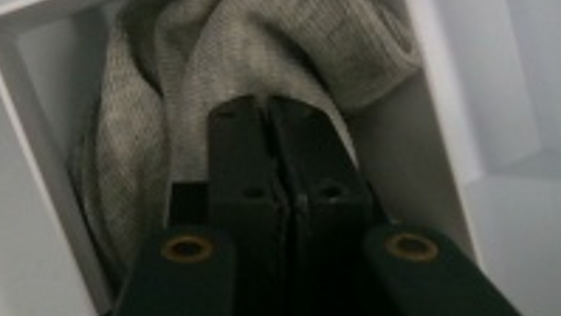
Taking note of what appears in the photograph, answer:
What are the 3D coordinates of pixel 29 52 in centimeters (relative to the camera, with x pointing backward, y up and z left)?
(-12.2, 2.2, 5.3)

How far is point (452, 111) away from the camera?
0.16 m

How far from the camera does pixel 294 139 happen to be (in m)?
0.08

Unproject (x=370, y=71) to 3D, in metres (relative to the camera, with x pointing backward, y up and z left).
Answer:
(-0.089, 0.012, -0.013)

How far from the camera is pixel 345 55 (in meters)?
0.09

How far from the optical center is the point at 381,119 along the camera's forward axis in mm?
109

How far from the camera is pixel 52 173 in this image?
0.284 feet

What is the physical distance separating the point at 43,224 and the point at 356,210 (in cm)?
8.6

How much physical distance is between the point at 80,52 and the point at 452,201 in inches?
3.12

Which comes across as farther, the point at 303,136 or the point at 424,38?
the point at 424,38

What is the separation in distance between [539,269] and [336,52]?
0.07 m

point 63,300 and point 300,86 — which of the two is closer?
point 300,86

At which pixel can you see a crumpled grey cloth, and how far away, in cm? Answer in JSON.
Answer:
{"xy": [252, 26], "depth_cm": 8.7}

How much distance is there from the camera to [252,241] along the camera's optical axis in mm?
70

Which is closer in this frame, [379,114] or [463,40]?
[379,114]

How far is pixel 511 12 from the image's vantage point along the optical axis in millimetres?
158

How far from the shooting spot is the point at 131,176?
0.317 feet

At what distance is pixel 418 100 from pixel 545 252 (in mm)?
55
